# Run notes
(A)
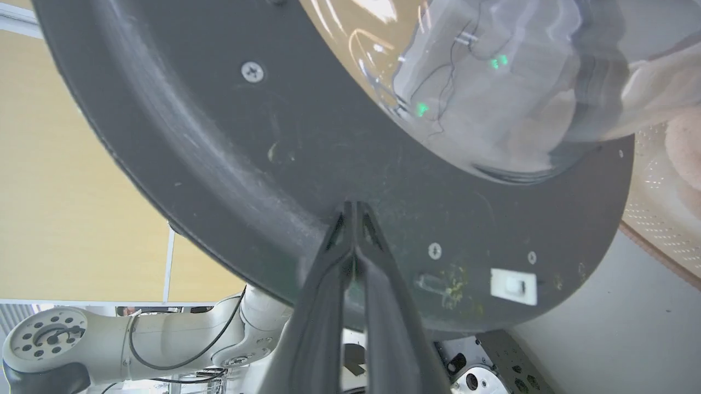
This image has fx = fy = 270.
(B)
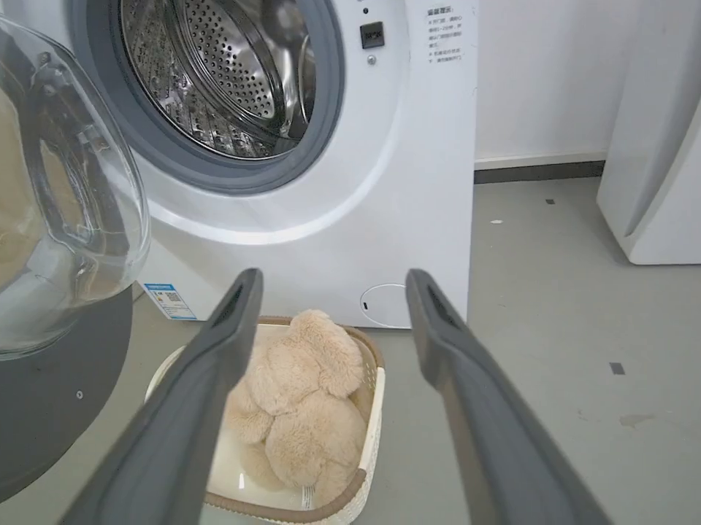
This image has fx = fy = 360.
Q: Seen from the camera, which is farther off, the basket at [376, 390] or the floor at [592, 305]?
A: floor
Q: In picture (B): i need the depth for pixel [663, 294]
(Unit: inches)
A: 24.9
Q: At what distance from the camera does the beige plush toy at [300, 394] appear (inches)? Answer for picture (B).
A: 18.1
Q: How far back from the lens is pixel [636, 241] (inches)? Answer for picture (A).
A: 12.1
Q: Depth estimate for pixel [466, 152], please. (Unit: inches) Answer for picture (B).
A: 15.9
